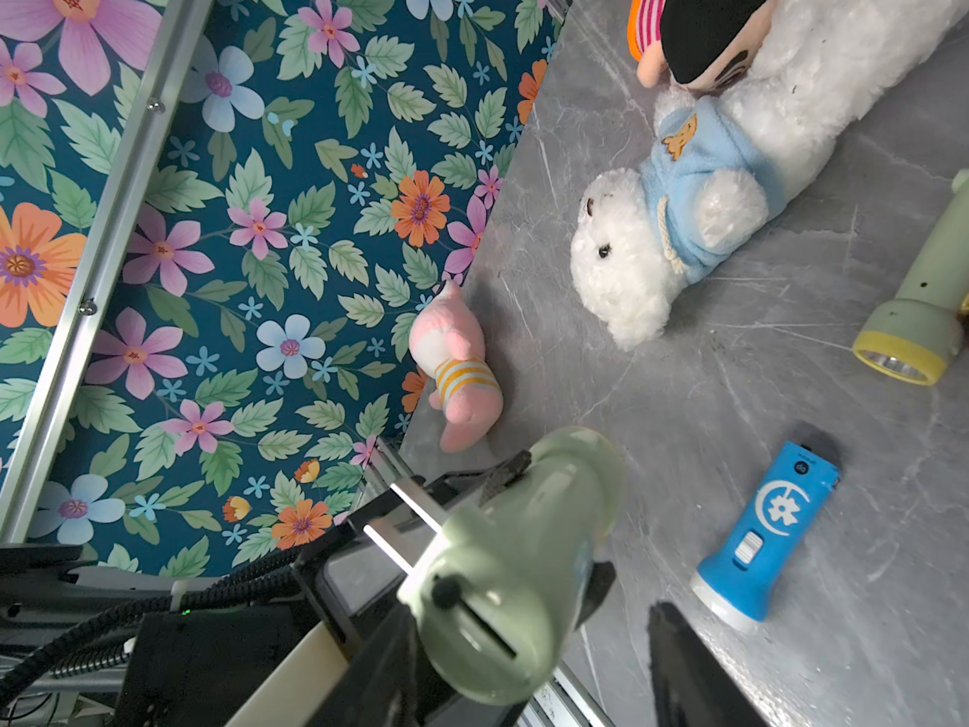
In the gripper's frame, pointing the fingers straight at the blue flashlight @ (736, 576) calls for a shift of 14 cm right and 14 cm down.
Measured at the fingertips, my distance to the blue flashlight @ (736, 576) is 24 cm.
